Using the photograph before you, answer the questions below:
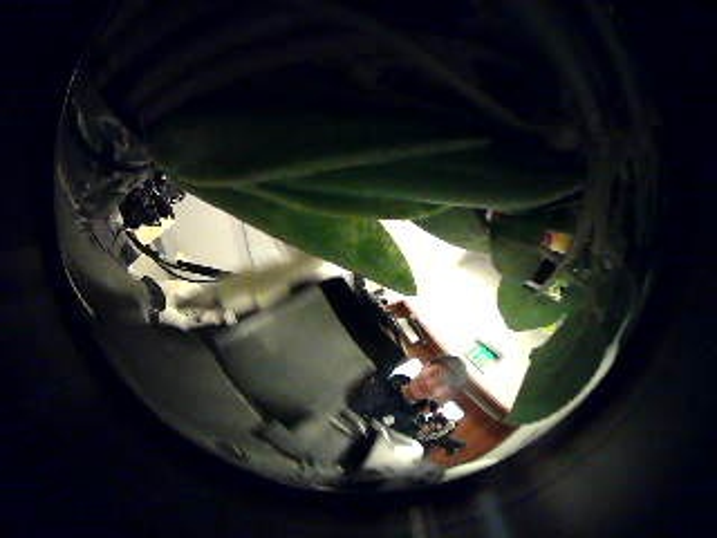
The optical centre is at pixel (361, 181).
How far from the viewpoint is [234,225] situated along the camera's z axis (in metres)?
0.970

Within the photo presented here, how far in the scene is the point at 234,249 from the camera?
0.976 m

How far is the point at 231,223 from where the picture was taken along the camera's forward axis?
962 mm
